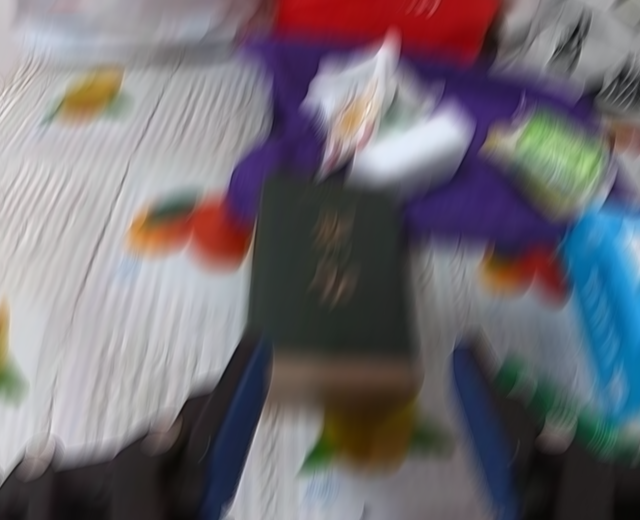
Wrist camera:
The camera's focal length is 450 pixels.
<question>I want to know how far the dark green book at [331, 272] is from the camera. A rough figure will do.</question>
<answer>Looks like 21 cm.</answer>
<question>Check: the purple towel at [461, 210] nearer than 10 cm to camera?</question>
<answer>no</answer>
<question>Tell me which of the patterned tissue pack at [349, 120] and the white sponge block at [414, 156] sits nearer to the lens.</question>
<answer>The white sponge block is closer.</answer>
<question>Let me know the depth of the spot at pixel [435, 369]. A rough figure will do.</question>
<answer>Somewhere near 26 cm.</answer>
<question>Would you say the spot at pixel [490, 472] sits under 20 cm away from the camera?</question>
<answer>yes</answer>
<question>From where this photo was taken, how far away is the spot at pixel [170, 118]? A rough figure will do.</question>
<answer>About 34 cm from the camera.</answer>
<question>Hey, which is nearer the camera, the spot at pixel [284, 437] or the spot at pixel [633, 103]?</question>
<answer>The spot at pixel [284, 437] sits closer.</answer>
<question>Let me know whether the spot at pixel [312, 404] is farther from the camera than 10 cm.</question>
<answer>yes</answer>
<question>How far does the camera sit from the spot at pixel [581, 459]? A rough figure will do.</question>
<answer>Its depth is about 6 cm.</answer>
